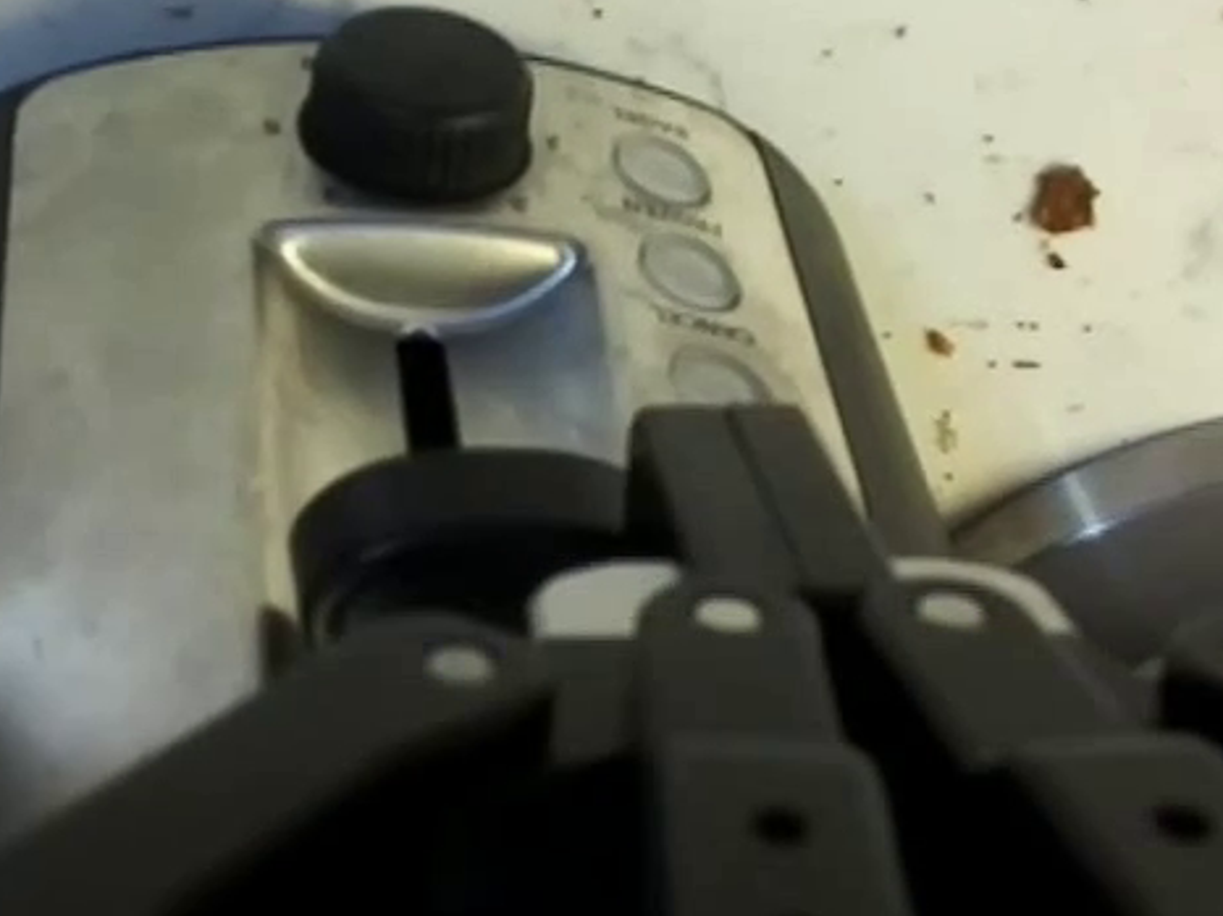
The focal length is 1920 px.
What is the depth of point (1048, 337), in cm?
31.6
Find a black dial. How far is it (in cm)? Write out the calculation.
Position in the image: (421, 80)
Opposite edges: (306, 101), (529, 110)
Apparent size = √((529 − 306)² + (110 − 101)²) = 223 px
Physical size ≈ 2.6 cm
Distance = focal length × physical size ÷ apparent size = 1920 × 2.6 ÷ 223 = 22.4 cm
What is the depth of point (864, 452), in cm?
20.8
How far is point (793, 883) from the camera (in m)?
0.090
